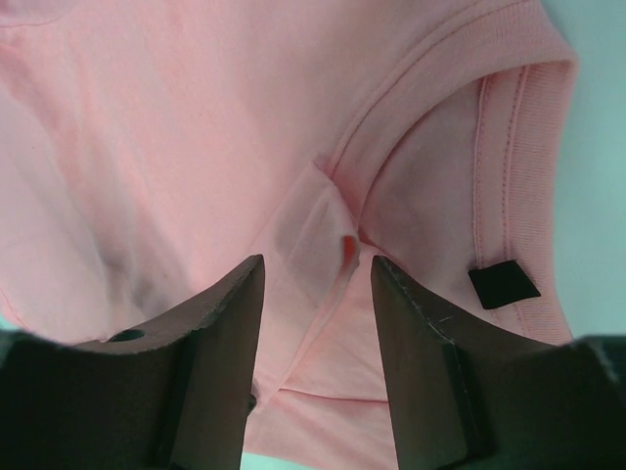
1. Point to a small dark label. Not visible? Then just say "NOT_FOUND".
(x=503, y=284)
2. I need the actual distance from point (x=49, y=154) to point (x=111, y=166), not the on-screen one. [cm] A rough figure will do.
around 7 cm
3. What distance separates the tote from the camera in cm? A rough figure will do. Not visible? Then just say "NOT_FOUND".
NOT_FOUND
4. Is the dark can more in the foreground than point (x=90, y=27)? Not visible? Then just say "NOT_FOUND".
NOT_FOUND
